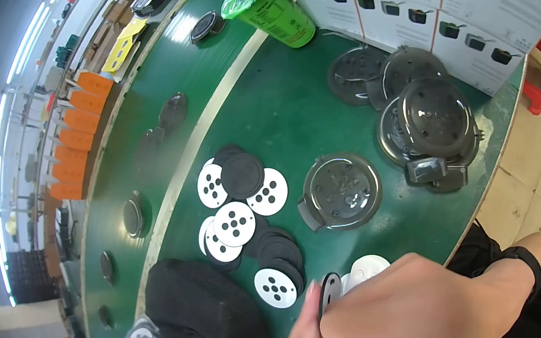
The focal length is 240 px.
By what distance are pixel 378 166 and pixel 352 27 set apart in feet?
0.66

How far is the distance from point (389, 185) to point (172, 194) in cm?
36.1

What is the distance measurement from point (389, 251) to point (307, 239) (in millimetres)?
102

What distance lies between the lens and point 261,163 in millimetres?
333

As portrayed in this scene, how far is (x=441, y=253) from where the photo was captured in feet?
0.69

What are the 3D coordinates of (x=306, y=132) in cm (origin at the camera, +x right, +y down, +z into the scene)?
(4.6, -4.9, 31.5)

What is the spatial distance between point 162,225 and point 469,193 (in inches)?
19.65

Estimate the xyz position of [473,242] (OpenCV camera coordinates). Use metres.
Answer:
(0.349, 0.125, 0.291)

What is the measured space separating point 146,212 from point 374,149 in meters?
0.45

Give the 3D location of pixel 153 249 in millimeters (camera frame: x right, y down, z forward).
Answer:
(-248, 155, 430)

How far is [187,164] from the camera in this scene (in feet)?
1.34

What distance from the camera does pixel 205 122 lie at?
15.73 inches

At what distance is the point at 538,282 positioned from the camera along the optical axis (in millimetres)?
81

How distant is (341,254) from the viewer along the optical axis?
0.867 feet

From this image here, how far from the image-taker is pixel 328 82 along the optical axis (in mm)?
305

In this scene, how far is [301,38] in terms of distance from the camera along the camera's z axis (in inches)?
12.42

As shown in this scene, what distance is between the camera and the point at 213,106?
39.7 centimetres

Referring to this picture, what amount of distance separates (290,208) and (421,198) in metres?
0.16
